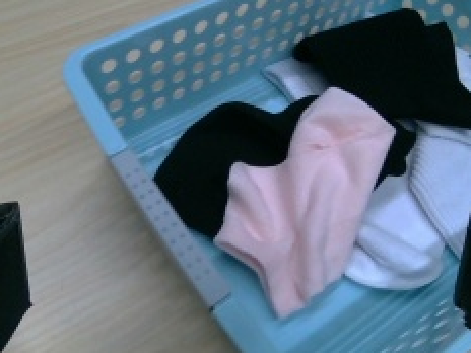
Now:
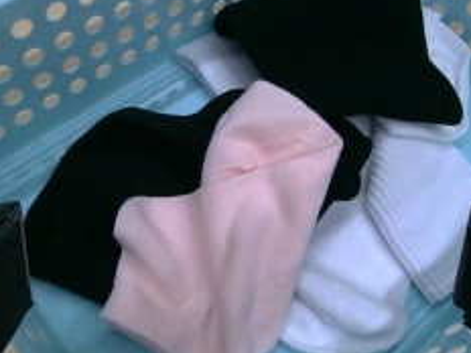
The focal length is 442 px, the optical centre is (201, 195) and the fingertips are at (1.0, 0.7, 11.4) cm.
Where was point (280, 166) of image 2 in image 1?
[349, 144]
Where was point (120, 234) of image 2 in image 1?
[232, 183]
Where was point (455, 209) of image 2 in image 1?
out of view
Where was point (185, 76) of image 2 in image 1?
[270, 87]
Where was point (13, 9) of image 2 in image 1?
[178, 22]
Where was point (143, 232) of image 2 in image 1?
[247, 183]
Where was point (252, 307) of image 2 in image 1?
[326, 242]
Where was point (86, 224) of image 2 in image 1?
[200, 181]
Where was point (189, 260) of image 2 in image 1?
[277, 210]
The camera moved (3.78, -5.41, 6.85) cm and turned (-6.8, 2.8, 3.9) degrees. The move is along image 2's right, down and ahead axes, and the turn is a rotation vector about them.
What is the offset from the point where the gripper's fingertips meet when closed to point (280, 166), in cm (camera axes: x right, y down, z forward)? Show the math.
Same point in image 1: (349, 144)
Lens distortion: small
With the camera's turn undone = (349, 144) rotated by (6.8, -2.8, -3.9) degrees = (323, 82)
Shift in y = 82 - 166 = -84 px
Pixels from centre = 82 - 195 = -113 px
Depth = (focal length * move down - pixels from centre * move ahead) / shift = (442 * (-5.41) - (-113) * 6.85) / (-84) = (-2391.22 - (-774.05)) / (-84) = -1617.17 / (-84) = 19.3 cm
Right of the camera = (x - centre x) * depth / focal length = (280 - 201) * 19.3 / 442 = 3.4 cm
Down from the camera = (y - centre y) * depth / focal length = (166 - 195) * 19.3 / 442 = -1.3 cm
Offset = (right, down, depth) - fingertips = (3.4, -1.3, 19.3) - (1.0, 0.7, 11.4) = (2.4, -2.0, 7.9) cm
Would closing now pinch that exact spot? no
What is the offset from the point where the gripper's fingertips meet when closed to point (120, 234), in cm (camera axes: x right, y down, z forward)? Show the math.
Same point in image 1: (232, 183)
Lens distortion: small
With the camera's turn undone = (232, 183) rotated by (6.8, -2.8, -3.9) degrees = (208, 129)
Shift in y = 129 - 234 = -105 px
Pixels from centre = 129 - 195 = -66 px
Depth = (focal length * move down - pixels from centre * move ahead) / shift = (442 * (-5.41) - (-66) * 6.85) / (-105) = (-2391.22 - (-452.1)) / (-105) = -1939.12 / (-105) = 18.5 cm
Right of the camera = (x - centre x) * depth / focal length = (120 - 201) * 18.5 / 442 = -3.4 cm
Down from the camera = (y - centre y) * depth / focal length = (234 - 195) * 18.5 / 442 = 1.6 cm
Offset = (right, down, depth) - fingertips = (-3.4, 1.6, 18.5) - (1.0, 0.7, 11.4) = (-4.4, 0.9, 7.1) cm
Would closing now pinch that exact spot? no
